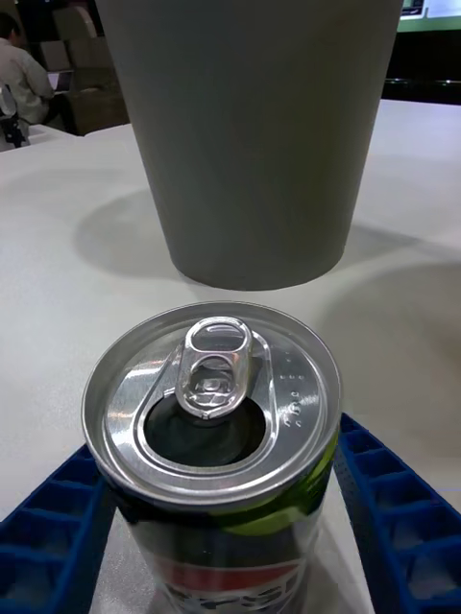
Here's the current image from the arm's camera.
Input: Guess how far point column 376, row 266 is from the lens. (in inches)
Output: The depth is 11.8 in.
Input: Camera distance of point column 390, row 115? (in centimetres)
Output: About 70.3 cm.
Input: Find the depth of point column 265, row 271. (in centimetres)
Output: Roughly 27.3 cm.
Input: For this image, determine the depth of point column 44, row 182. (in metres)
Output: The depth is 0.528 m.
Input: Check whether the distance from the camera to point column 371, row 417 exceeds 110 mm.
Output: yes
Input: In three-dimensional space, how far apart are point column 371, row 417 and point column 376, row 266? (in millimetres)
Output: Estimated: 150 mm.
